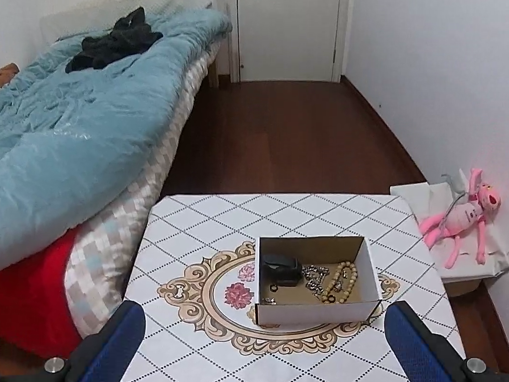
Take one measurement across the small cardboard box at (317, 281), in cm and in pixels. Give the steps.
Physical size ≈ 13.8 cm
Edges: (316, 236), (318, 324)
Apparent size = sqrt((318 - 316)^2 + (324 - 236)^2) = 88 px
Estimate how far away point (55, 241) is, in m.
0.444
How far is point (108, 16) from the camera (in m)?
1.569
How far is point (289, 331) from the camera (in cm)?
41.9
